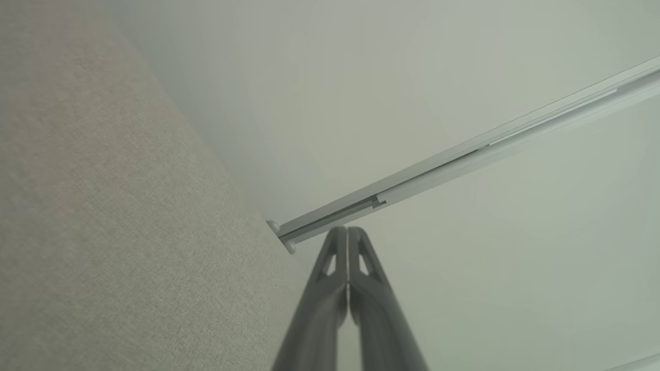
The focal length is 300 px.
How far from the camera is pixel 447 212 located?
722mm

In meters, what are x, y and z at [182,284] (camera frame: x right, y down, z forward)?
(-0.111, 0.075, 0.230)

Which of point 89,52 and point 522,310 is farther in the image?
point 522,310

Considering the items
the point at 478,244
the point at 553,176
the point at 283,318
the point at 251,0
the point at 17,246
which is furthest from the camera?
the point at 478,244

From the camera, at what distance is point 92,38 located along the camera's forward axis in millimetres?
275

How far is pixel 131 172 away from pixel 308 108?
43.1cm

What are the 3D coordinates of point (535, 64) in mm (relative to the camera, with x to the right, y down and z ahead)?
(401, -239, 580)

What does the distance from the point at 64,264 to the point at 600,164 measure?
91.3cm

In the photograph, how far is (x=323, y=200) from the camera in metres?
0.72

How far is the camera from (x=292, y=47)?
1.928ft

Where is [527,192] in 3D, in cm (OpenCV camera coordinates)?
(47.3, 1.7, 69.0)

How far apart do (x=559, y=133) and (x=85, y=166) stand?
0.79m

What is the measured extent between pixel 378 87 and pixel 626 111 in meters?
0.54

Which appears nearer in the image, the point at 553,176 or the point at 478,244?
the point at 553,176

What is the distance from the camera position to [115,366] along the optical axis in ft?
0.53

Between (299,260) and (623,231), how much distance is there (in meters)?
0.86

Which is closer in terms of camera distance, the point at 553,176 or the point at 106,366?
the point at 106,366

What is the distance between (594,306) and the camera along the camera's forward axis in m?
0.82

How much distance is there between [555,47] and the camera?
1.858ft

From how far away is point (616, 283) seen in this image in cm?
77.9

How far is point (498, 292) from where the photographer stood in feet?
2.67

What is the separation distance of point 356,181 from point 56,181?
560 millimetres

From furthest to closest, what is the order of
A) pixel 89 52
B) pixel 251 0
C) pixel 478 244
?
pixel 478 244, pixel 251 0, pixel 89 52
